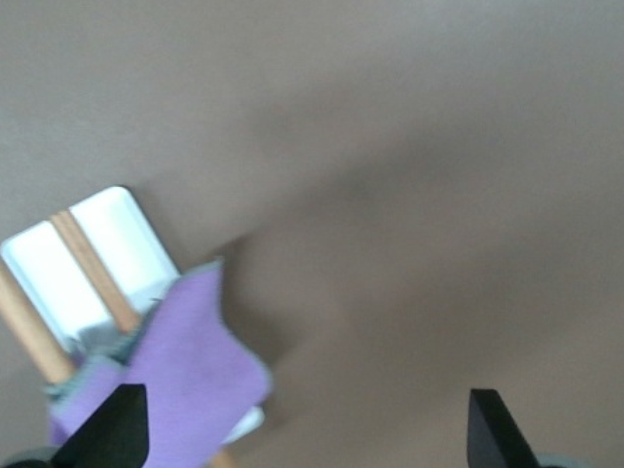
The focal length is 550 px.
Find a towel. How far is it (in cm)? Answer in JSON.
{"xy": [203, 380], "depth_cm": 35.8}
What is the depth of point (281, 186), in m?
0.463
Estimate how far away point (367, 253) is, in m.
0.487
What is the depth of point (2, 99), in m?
0.407
